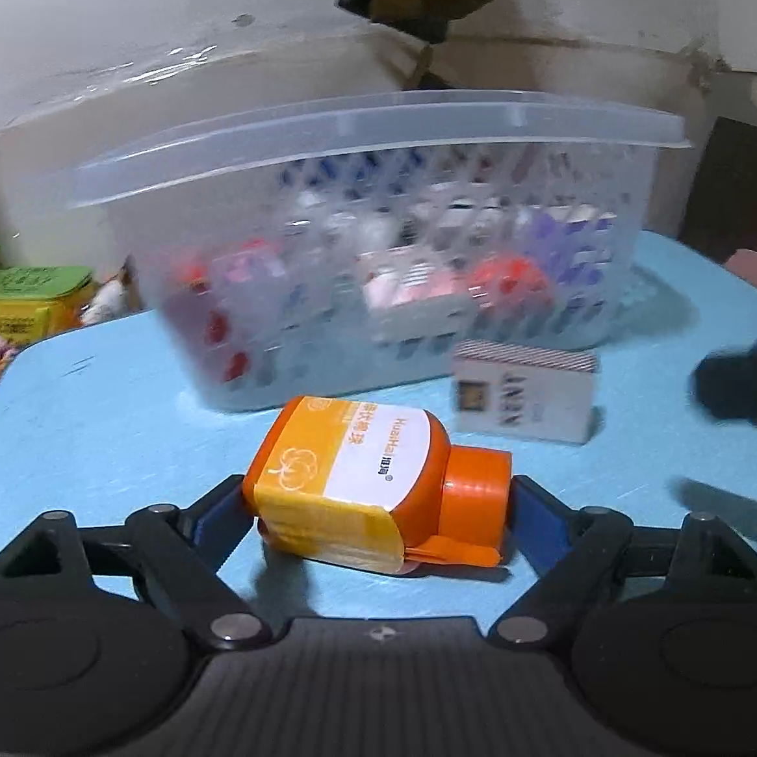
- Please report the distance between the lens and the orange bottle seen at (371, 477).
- Looking through the camera, the orange bottle seen at (371, 477) is about 134 millimeters away.
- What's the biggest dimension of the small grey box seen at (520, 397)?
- Along its longest axis, the small grey box seen at (520, 397) measures 57 millimeters.
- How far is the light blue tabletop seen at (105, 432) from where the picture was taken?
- Looking through the camera, the light blue tabletop seen at (105, 432) is about 222 millimeters away.
